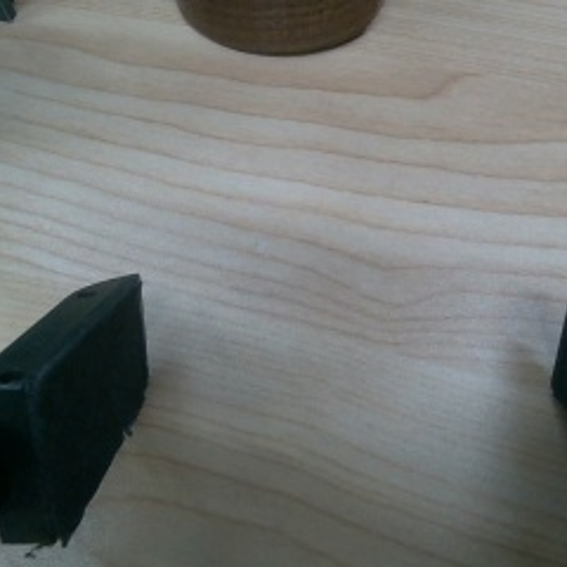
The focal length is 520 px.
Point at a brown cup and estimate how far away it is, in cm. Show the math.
Position in the image: (261, 27)
Endpoints: (194, 27), (365, 27)
Span in pixels = 365 − 194 = 171 px
Real span ≈ 4.8 cm
Depth = focal length × real span / span in pixels = 520 × 4.8 / 171 = 14.6 cm
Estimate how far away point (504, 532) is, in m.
0.089
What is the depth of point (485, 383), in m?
0.101
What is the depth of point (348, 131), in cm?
13.2
